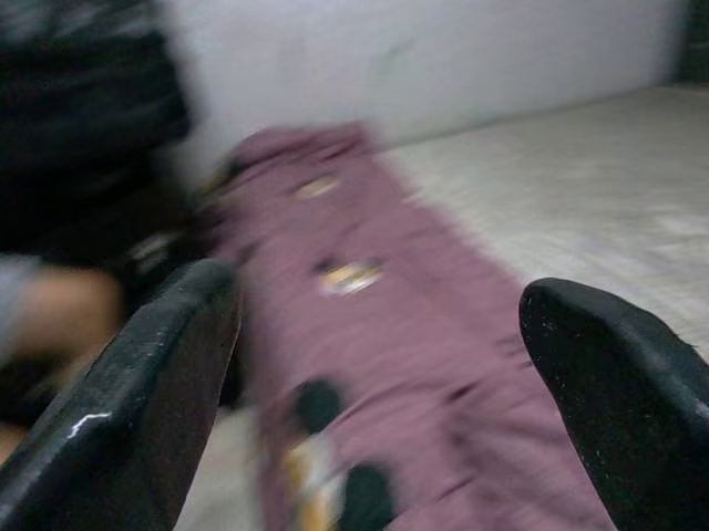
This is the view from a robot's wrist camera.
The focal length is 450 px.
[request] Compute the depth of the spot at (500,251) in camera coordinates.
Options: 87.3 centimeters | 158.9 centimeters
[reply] 87.3 centimeters
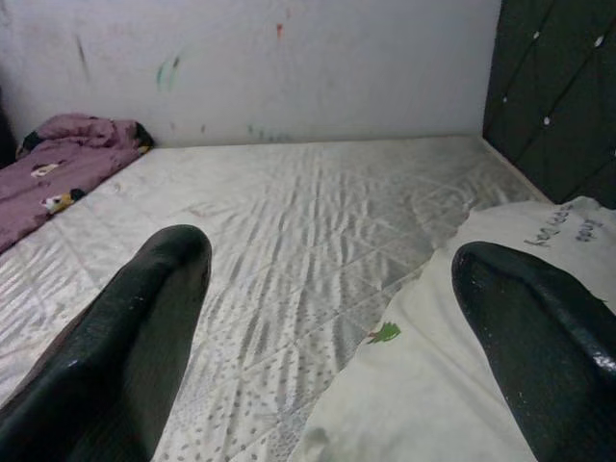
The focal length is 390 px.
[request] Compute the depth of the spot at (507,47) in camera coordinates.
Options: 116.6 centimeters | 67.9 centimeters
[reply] 116.6 centimeters
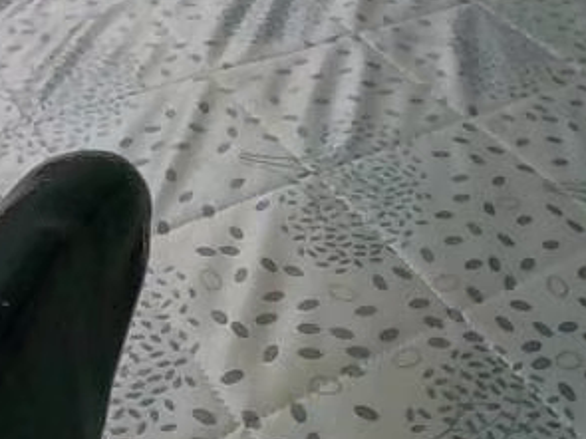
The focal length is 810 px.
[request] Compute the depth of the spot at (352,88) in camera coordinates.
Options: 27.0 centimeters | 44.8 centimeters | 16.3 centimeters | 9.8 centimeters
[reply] 44.8 centimeters
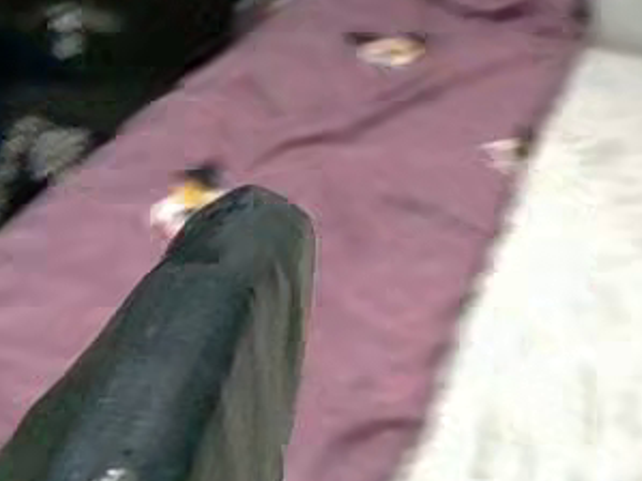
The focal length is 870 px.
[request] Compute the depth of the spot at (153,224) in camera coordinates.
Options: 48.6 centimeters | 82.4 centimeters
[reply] 82.4 centimeters
